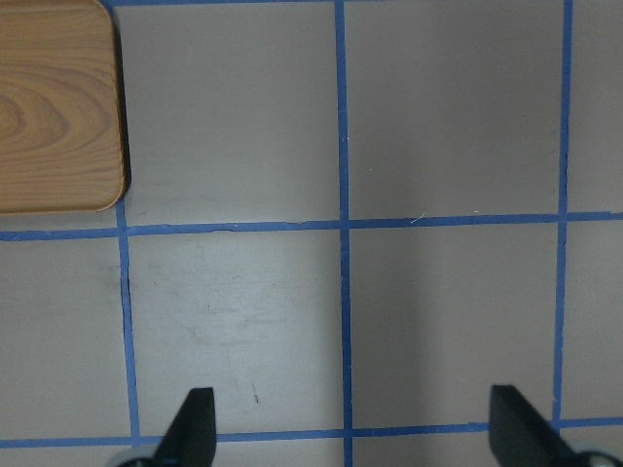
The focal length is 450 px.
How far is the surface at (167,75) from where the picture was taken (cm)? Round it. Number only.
47
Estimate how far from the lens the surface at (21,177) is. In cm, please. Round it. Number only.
48
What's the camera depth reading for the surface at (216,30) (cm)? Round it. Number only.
47
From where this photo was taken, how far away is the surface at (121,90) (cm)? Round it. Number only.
47
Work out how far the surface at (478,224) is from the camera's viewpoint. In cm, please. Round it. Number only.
49
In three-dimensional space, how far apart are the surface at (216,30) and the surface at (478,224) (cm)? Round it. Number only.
35
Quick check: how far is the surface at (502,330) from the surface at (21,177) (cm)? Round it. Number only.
55
